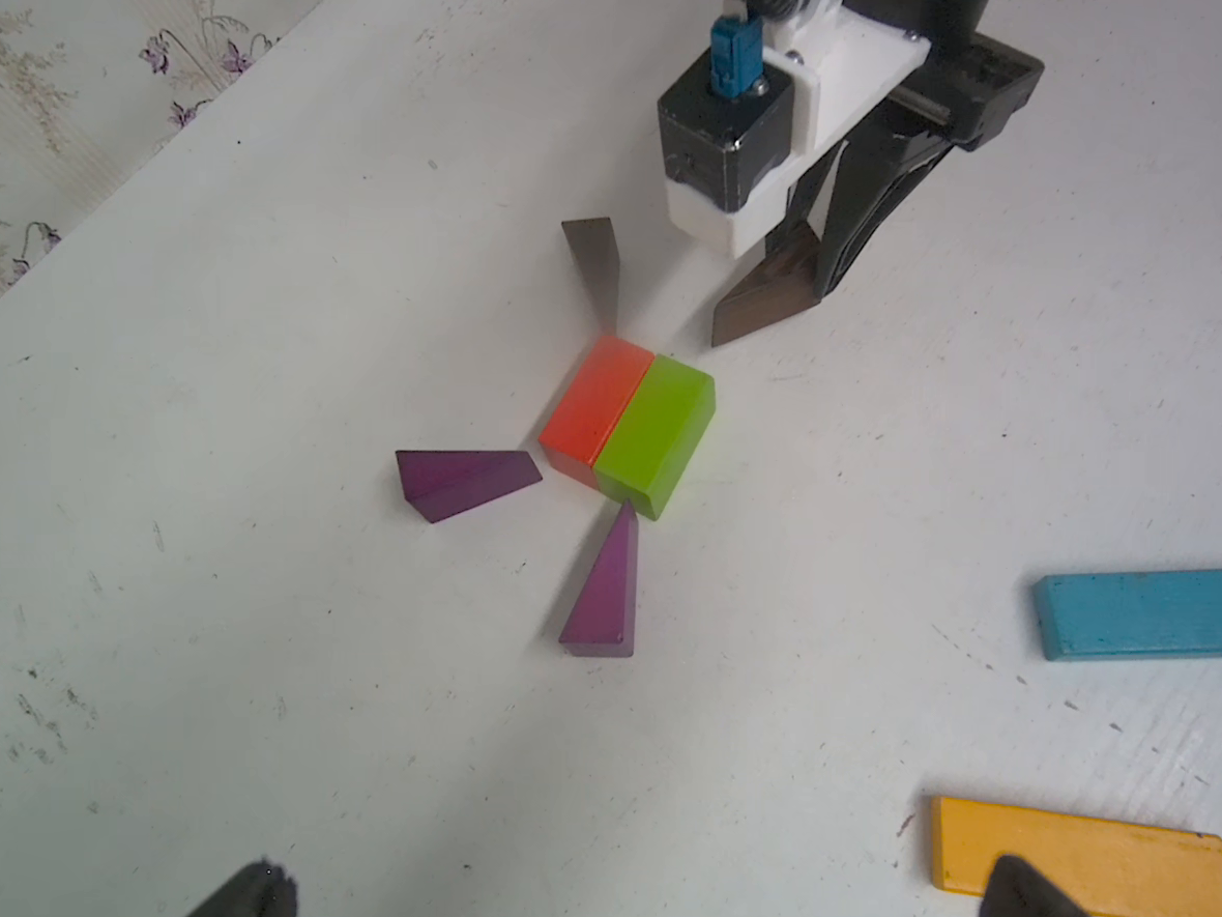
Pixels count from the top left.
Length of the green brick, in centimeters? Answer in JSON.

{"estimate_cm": 6.3}

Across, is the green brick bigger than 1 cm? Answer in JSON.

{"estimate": true}

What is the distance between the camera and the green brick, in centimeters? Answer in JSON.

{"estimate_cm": 30.1}

